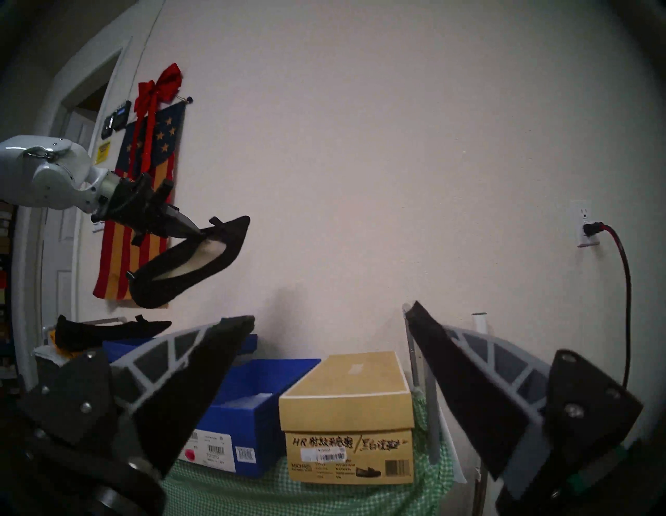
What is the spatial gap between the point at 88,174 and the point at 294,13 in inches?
35.70

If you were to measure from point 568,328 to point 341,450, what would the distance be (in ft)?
1.91

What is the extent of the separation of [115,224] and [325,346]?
0.88 meters

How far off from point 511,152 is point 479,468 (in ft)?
2.47

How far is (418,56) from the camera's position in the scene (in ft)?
2.14

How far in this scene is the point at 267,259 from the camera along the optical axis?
2.222ft

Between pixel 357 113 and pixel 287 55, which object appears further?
pixel 287 55

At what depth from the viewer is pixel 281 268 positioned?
664 mm

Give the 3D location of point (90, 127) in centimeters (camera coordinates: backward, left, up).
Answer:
(-135.4, 160.8, 84.1)

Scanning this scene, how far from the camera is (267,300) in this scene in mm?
662

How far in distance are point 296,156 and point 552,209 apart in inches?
26.23

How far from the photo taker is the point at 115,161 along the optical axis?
90.5 cm

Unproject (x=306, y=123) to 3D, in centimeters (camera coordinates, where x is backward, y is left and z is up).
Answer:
(-70.5, 6.6, 37.1)

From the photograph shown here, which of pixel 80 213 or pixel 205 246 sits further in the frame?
pixel 80 213

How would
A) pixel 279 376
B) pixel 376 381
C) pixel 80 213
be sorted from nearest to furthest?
pixel 376 381 < pixel 279 376 < pixel 80 213

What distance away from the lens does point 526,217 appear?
0.54 metres

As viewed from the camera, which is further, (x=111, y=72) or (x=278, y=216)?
(x=111, y=72)

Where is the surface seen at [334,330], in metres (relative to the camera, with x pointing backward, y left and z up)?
(-0.610, -0.012, -0.188)

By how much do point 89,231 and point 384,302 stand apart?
1.19 m

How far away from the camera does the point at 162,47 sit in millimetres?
957

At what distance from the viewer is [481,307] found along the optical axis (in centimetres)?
53.8

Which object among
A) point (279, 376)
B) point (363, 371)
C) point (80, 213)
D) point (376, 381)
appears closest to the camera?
point (376, 381)

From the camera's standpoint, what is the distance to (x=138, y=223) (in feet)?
1.28
